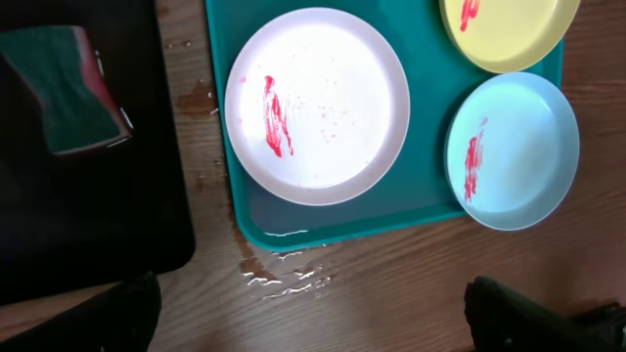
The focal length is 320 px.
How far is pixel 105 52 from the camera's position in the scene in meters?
0.262

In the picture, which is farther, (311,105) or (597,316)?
(597,316)

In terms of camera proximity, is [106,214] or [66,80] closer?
[66,80]

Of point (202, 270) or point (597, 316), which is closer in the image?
point (202, 270)

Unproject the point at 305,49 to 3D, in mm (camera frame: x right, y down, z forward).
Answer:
(-8, -122, 304)

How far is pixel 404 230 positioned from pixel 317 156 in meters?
0.148

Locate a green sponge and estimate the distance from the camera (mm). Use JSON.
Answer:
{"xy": [67, 98], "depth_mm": 239}

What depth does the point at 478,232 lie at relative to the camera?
0.422 m

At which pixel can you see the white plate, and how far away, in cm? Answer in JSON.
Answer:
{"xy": [317, 106], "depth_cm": 32.2}

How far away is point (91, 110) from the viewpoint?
0.247 m

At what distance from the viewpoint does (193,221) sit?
0.311m

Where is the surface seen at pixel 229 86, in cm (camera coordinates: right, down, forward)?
(-7.4, -7.9, 27.7)

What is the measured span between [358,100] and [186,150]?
17.8cm

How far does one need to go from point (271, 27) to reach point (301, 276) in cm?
25.6

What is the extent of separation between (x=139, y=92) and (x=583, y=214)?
2.006 feet

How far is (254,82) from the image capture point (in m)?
0.295

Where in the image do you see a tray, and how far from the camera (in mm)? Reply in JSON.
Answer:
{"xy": [253, 220], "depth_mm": 326}

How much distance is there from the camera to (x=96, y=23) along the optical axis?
257 mm

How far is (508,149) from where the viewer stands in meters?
0.396

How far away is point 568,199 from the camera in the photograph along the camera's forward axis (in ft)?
1.515
